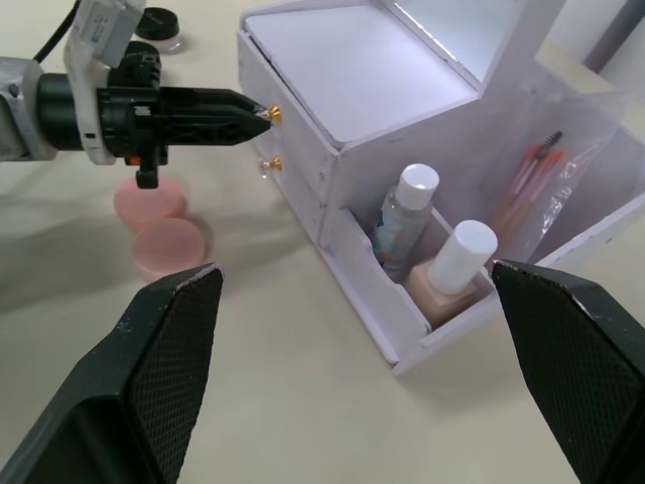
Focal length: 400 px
Relative to the camera, the beige bottle sits at a depth of 9.3in.
The span of the beige bottle from edge to edge is 1.3in.
